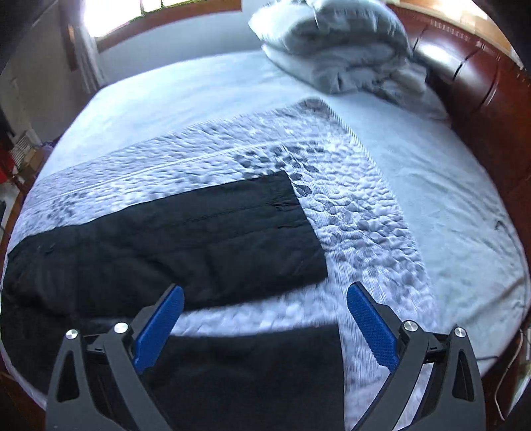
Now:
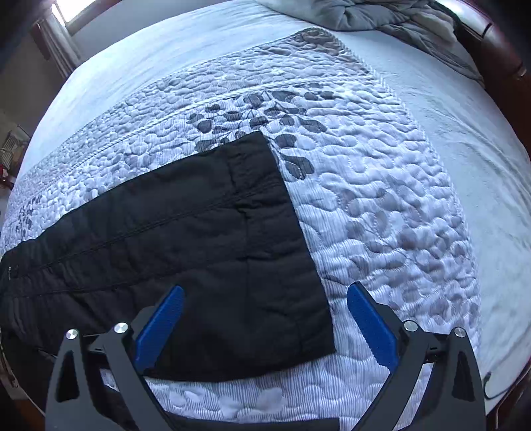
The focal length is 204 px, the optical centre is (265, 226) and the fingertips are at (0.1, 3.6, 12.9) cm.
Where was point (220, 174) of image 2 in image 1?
[265, 189]
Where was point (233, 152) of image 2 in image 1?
[270, 179]
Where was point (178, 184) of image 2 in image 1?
[237, 194]
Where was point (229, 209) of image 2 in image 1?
[270, 206]
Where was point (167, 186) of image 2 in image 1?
[229, 193]
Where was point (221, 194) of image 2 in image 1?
[265, 199]
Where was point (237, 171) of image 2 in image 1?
[274, 189]
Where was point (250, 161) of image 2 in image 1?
[280, 185]
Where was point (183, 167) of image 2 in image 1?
[238, 184]
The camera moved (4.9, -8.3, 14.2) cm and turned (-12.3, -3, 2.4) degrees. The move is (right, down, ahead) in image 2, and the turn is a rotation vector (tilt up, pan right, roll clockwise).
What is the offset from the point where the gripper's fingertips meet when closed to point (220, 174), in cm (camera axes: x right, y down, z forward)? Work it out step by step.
In image 1: (265, 189)
Lens distortion: small
Without the rotation = (265, 189) rotated by (12.3, 3, -2.4) degrees = (273, 141)
Shift in x = 273 - 220 = 53 px
Pixels from centre = 273 - 265 = 8 px
Depth = (focal length * move right - pixels from centre * move ahead) / shift = (204 * 4.9 - 8 * 14.2) / 53 = (999.6 - 113.6) / 53 = 886 / 53 = 16.7 cm
Right of the camera: about -3.8 cm
Down from the camera: about -4.4 cm
From the fingertips = (right, down, depth) - fingertips = (-3.8, -4.4, 16.7) - (0.1, 3.6, 12.9) = (-3.9, -8.0, 3.8) cm
Would the fingertips close on that exact spot? no
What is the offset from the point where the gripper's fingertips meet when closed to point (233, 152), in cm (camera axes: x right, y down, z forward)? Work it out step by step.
In image 1: (270, 179)
Lens distortion: small
Without the rotation = (270, 179) rotated by (12.3, 3, -2.4) degrees = (278, 129)
Shift in x = 278 - 233 = 45 px
Pixels from centre = 278 - 265 = 13 px
Depth = (focal length * move right - pixels from centre * move ahead) / shift = (204 * 4.9 - 13 * 14.2) / 45 = (999.6 - 184.6) / 45 = 815 / 45 = 18.1 cm
Right of the camera: about -3.1 cm
Down from the camera: about -6.9 cm
From the fingertips = (right, down, depth) - fingertips = (-3.1, -6.9, 18.1) - (0.1, 3.6, 12.9) = (-3.2, -10.5, 5.2) cm
Would the fingertips close on that exact spot? no
